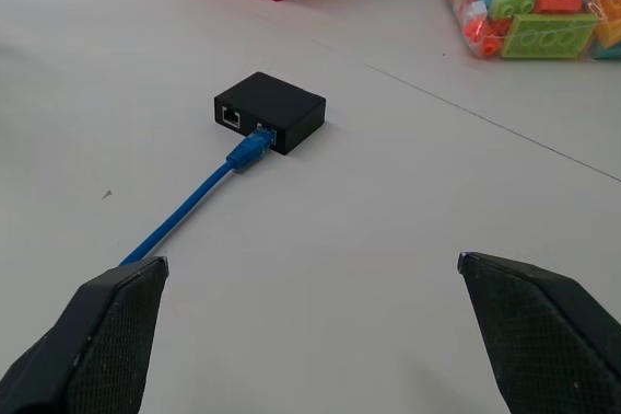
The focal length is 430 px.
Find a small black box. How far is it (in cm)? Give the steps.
Location: (266, 103)
Opposite edges: (228, 90), (313, 131)
Size in the image = √((313 − 228)² + (131 − 90)²) = 94 px
Real size ≈ 5.7 cm
Distance from the camera = focal length × real size ÷ size in the image = 430 × 5.7 ÷ 94 = 26.1 cm
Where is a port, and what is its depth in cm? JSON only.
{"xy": [231, 117], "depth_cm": 25.8}
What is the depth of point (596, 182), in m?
0.24
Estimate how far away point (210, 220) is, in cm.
21.1
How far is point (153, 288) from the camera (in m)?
0.09
